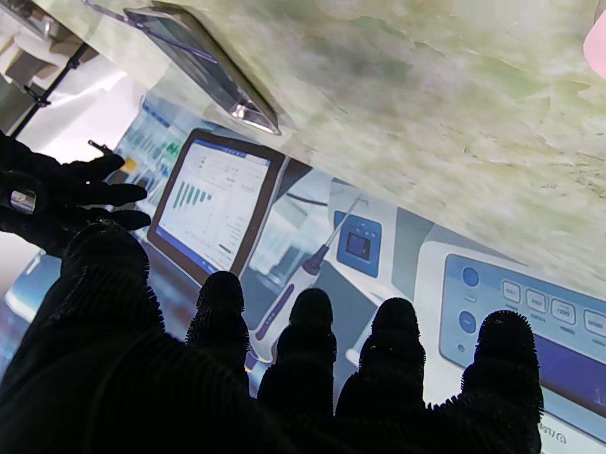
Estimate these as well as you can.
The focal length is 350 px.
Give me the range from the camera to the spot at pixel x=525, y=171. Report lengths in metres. Approx. 0.242 metres.
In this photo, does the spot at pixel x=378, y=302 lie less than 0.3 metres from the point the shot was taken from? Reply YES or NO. NO.
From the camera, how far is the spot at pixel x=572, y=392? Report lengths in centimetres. Approx. 46.3 centimetres.
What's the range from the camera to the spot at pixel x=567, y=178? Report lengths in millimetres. Approx. 225 millimetres.
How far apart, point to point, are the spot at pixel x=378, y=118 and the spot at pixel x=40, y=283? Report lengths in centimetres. Approx. 121.2 centimetres.
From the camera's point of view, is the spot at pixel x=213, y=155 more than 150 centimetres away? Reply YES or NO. NO.
